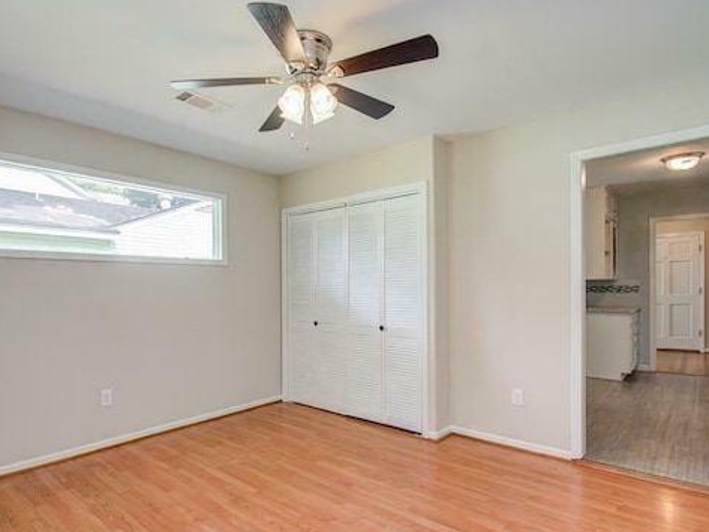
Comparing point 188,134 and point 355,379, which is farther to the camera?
point 355,379

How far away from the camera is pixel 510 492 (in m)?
2.55

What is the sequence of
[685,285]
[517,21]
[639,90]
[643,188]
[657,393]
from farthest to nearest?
[685,285] → [643,188] → [657,393] → [639,90] → [517,21]

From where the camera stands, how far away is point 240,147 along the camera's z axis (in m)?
3.64

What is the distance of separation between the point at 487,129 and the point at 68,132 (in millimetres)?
3104

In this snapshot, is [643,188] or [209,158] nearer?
[209,158]

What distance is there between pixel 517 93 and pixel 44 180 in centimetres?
323

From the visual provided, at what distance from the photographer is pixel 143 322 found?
3.34 metres

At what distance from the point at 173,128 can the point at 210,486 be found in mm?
2508

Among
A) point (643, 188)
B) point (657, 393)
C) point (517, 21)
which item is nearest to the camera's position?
point (517, 21)

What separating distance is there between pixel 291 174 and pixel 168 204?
4.45ft

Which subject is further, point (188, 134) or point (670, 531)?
point (188, 134)

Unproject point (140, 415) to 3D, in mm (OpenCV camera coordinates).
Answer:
(-1734, 1209, 3307)

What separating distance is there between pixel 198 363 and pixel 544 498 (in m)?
2.80

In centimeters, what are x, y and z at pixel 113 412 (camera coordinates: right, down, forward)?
(-186, 113, 314)

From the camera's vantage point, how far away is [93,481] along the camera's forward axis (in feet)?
8.34

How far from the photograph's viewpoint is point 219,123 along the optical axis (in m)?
3.09

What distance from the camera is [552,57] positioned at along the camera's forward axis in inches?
93.7

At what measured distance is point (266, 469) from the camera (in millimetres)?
2784

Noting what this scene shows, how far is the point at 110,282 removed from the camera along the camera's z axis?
3157mm

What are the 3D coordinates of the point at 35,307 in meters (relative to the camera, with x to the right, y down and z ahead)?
(-2.18, 0.29, 2.76)

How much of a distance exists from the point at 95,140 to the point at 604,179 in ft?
17.2

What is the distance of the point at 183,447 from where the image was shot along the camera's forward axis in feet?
10.3
